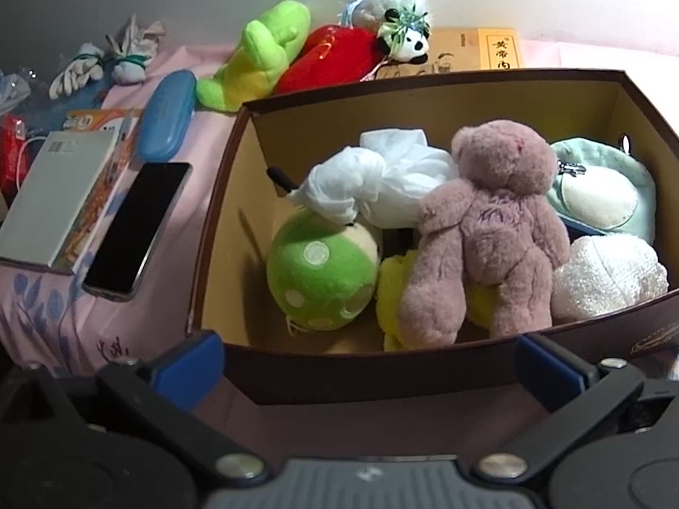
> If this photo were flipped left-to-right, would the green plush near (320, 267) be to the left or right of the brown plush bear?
right
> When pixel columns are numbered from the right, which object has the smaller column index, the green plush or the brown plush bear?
the brown plush bear
